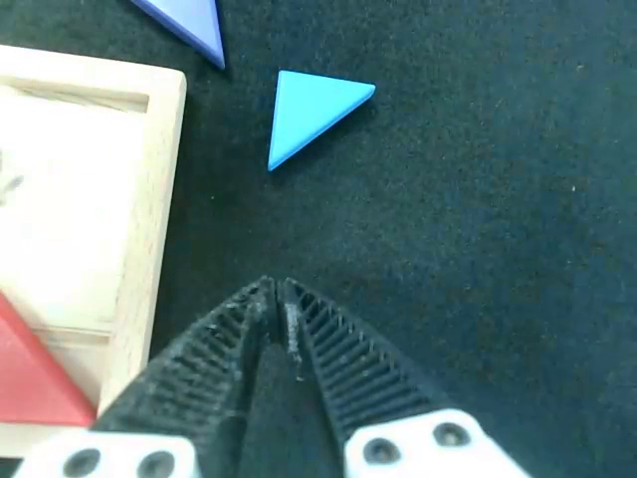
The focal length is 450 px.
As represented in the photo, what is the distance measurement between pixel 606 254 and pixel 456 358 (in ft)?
0.234

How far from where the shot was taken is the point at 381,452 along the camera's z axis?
7.6 centimetres

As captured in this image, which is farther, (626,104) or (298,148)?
(626,104)

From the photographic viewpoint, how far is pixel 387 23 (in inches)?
6.71

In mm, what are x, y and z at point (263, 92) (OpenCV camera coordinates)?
(-18, -50, 161)

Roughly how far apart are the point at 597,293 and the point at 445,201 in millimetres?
67

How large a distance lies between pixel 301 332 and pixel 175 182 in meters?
0.075

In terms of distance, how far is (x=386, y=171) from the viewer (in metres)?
0.163

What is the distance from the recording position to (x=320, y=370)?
9.4 cm

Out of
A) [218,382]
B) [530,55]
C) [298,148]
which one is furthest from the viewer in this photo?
[530,55]

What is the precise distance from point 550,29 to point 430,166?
0.077 meters

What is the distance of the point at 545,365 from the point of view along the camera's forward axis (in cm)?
16.2

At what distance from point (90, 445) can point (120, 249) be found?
86mm

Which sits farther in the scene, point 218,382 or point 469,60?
point 469,60

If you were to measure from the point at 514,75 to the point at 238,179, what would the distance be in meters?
0.113

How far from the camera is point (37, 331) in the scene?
14.6cm

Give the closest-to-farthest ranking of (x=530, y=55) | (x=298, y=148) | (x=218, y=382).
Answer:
(x=218, y=382)
(x=298, y=148)
(x=530, y=55)

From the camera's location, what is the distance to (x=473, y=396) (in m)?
0.157

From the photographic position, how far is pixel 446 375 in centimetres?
15.7

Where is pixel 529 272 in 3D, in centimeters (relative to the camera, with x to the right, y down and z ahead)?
(7.9, 1.5, 16.6)

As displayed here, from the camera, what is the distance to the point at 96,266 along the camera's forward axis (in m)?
0.148

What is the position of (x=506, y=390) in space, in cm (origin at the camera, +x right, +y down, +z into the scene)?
(6.8, 5.6, 15.9)
